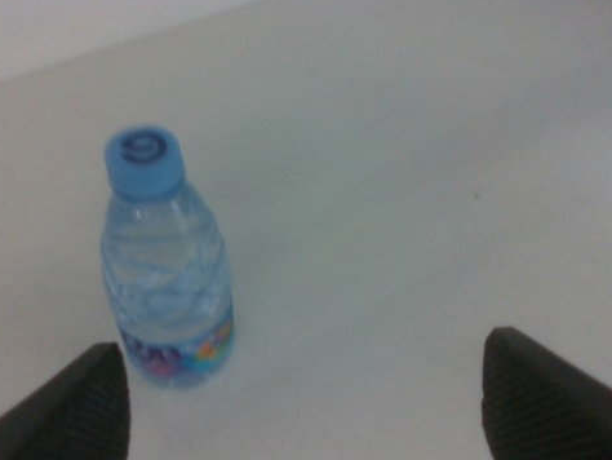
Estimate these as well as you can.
Operator: By how much, and which way, is the bottle at (167, 277) off to the side of the gripper?
A: 63 millimeters right
B: 63 millimeters left
Robot: B: 63 millimeters left
Operator: Along the gripper's pointing direction, would the bottle at (167, 277) lie beyond a 63 millimeters advance?
A: No
B: Yes
Robot: B: Yes
